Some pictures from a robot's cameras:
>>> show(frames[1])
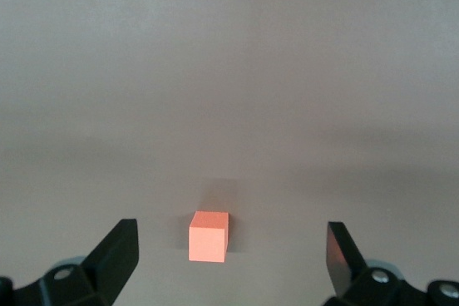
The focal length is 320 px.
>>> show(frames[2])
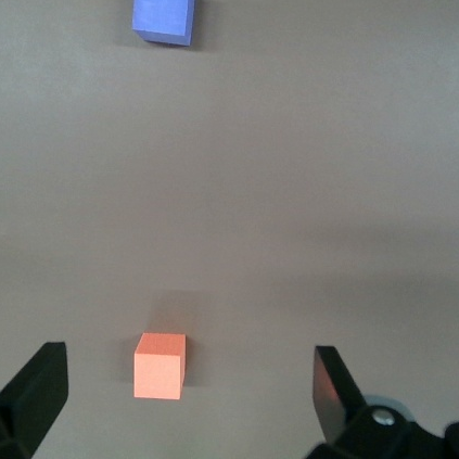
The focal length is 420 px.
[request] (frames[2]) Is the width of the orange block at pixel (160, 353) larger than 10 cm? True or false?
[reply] false
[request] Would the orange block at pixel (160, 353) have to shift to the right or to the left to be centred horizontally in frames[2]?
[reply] right
